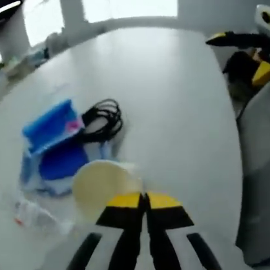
<question>Relative to the camera, is pixel (179, 137) nearer than the paper cup at (99, 188)?</question>
<answer>Nope.</answer>
<question>Estimate depth: the blue pouches at (52, 143). In m, please. Tell me briefly.</question>
<answer>That's 0.210 metres.</answer>
<question>Need the farther of pixel (184, 121) and pixel (177, 93) from the camera. Tell me briefly.</question>
<answer>My answer is pixel (177, 93).</answer>
